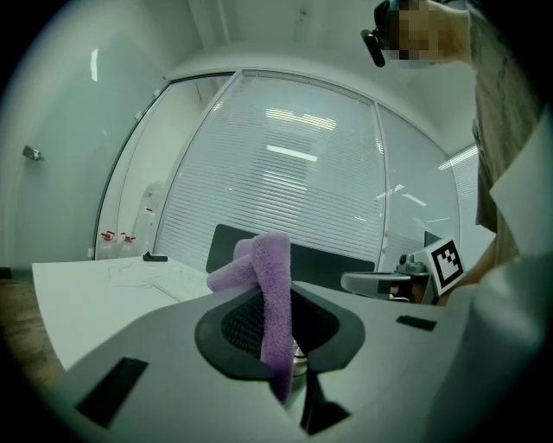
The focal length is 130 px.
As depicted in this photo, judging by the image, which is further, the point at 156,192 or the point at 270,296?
the point at 156,192

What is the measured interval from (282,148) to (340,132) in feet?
1.420

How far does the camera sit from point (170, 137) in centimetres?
129.5

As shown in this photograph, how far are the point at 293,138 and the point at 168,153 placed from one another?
1760 mm

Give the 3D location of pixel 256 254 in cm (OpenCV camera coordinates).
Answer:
(-1.5, 2.6, 9.5)

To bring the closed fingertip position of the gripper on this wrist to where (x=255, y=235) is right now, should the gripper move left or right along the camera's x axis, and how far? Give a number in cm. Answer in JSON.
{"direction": "left", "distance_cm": 10.1}

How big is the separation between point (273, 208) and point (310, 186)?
0.230 metres

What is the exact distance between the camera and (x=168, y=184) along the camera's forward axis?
0.628 metres

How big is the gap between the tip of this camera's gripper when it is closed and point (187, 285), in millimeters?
413

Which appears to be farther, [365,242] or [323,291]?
[365,242]

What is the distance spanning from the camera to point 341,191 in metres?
0.668

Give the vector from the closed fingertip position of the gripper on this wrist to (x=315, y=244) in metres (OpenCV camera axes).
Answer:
(0.188, 0.069, 0.513)

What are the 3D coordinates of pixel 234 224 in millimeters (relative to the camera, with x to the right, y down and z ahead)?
(-205, 24, 626)

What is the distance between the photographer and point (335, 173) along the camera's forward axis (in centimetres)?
68.4

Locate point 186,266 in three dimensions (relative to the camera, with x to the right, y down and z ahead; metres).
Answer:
(-0.452, 0.238, 0.560)

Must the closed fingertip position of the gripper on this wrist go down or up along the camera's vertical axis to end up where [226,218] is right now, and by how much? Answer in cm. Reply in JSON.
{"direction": "up", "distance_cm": 6.0}

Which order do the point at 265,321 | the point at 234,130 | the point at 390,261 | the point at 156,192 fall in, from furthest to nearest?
the point at 156,192 > the point at 234,130 > the point at 390,261 > the point at 265,321

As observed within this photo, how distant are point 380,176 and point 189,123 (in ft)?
7.554

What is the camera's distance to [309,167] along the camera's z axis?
68.5 cm

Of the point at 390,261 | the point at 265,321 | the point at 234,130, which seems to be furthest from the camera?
the point at 234,130

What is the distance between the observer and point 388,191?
65.6 cm

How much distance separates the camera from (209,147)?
2.242 feet

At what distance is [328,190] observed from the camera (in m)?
0.667

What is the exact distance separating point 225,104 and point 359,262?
1.341 meters

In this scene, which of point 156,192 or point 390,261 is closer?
point 390,261

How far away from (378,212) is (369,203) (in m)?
0.082

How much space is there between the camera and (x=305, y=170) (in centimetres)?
68.0
